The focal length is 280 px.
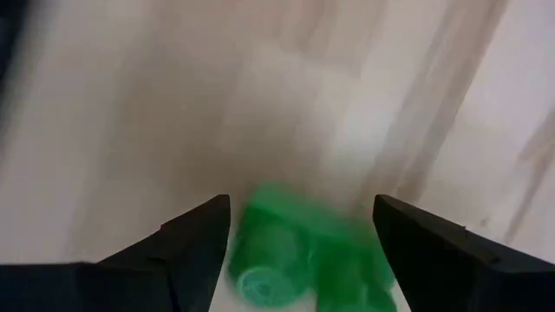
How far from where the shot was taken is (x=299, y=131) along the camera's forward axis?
0.413 ft

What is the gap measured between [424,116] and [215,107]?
0.094m

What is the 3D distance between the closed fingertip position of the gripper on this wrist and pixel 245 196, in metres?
0.033

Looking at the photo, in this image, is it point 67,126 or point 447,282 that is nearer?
point 447,282

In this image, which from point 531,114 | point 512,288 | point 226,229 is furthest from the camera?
point 531,114

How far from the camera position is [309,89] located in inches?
4.90

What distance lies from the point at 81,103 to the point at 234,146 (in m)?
0.074

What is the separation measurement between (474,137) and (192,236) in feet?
0.410

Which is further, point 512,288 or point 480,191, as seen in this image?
point 480,191

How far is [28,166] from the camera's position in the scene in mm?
132

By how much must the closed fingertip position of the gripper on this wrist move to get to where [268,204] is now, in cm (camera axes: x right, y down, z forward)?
(-1.6, 0.2, 1.4)

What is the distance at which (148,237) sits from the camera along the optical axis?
0.227 feet

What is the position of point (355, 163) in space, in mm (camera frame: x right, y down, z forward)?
(34, 3, 126)

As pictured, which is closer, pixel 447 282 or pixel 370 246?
pixel 447 282

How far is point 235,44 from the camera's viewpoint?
124 mm

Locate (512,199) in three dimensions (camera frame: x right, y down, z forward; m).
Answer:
(0.106, 0.019, 0.125)

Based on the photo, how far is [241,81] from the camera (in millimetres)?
125

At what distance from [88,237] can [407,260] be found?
0.462ft

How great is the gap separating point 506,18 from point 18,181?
0.235 metres

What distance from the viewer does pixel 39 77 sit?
0.420ft

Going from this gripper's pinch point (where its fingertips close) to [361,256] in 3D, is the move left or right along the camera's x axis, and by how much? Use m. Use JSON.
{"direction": "right", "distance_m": 0.025}

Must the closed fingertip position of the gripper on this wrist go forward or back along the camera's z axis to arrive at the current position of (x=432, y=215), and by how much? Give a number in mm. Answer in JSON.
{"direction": "back", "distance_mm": 26}

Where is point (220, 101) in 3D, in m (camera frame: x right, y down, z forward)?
(-0.027, -0.025, 0.126)

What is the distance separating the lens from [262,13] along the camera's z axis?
0.122 metres

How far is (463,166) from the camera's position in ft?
0.409

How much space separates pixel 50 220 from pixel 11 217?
0.019 metres

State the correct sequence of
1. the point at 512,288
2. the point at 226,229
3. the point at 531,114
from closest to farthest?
1. the point at 512,288
2. the point at 226,229
3. the point at 531,114
